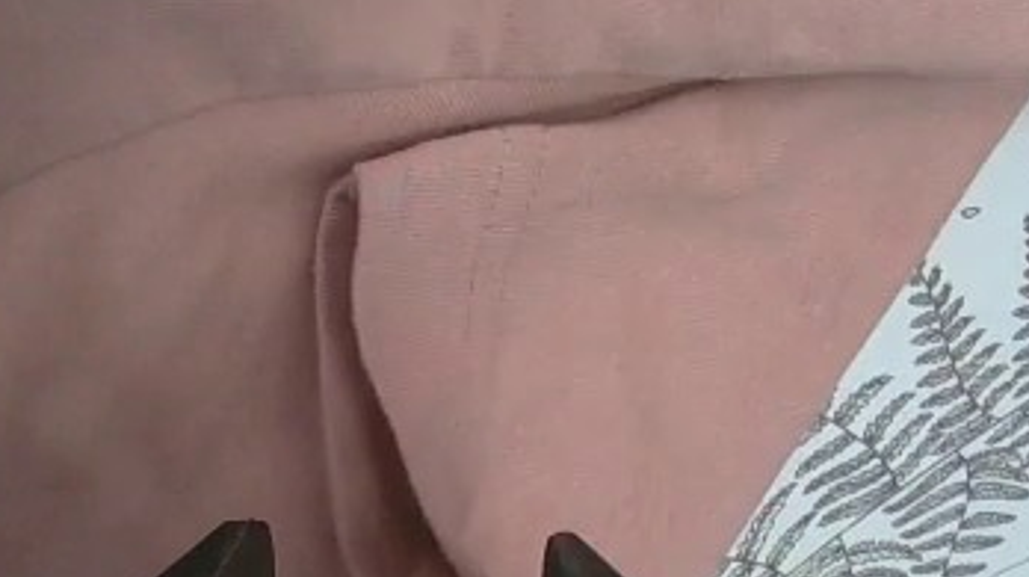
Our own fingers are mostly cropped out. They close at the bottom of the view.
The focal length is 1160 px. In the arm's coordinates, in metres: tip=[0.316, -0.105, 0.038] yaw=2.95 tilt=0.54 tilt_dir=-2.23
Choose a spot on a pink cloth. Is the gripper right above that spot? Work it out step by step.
Pink cloth: at (66, 125)
Spot straight below the gripper: (371, 499)
Offset right in the picture ≈ -0.036 m
Offset up in the picture ≈ 0.052 m
Picture right, in the arm's axes = (cos(yaw), sin(yaw)) = (cos(2.95), sin(2.95)) = (-0.982, 0.190)
Picture up, in the arm's axes = (-sin(yaw), cos(yaw)) = (-0.190, -0.982)
Move = offset right × picture right + offset up × picture up = -0.036 × (-0.982, 0.190) + 0.052 × (-0.190, -0.982) = (0.025, -0.058) m
Target = tip + move = (0.316, -0.105) + (0.025, -0.058) = (0.341, -0.163) m
Distance to move = √(0.025² + (-0.058)²) = 0.063 m
Lined up (within 0.02 m)? 0.063 ≥ 0.02, so no
